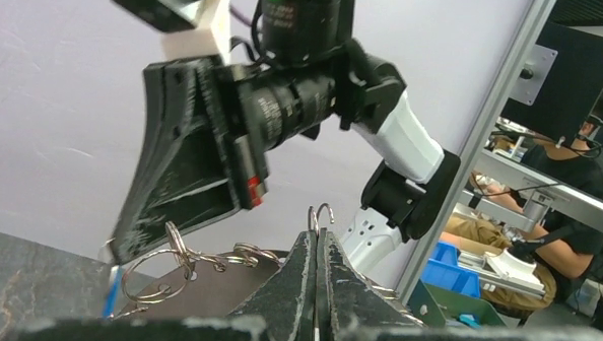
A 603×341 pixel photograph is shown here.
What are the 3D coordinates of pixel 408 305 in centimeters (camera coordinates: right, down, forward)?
(24.5, 31.0, 98.1)

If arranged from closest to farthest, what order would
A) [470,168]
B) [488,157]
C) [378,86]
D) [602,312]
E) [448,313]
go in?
[378,86]
[470,168]
[488,157]
[448,313]
[602,312]

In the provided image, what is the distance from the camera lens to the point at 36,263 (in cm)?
73.6

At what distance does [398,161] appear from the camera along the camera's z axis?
1.668 feet

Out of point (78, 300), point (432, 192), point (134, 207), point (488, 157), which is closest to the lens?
point (134, 207)

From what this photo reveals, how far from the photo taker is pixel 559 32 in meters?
0.834

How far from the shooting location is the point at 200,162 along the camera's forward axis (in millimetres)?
280

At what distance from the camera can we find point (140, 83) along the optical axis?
0.768 m

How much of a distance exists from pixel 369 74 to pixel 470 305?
2.803ft

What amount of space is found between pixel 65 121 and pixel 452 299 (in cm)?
90.0

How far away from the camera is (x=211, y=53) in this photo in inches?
10.90

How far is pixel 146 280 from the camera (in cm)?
79.5

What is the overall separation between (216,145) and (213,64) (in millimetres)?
50

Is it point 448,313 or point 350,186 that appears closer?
point 350,186

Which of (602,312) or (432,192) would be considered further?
(602,312)

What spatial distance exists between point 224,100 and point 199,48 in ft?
0.118

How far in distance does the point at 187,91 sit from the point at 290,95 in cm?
8.5

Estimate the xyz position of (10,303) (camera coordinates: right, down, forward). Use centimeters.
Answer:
(-41.6, 19.2, 63.8)

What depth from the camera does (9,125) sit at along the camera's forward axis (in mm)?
788

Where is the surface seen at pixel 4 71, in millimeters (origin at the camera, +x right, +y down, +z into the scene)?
(-498, -166, 763)

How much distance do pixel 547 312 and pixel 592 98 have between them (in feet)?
10.563

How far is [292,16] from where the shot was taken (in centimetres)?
30.5

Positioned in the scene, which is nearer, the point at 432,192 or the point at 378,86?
the point at 378,86
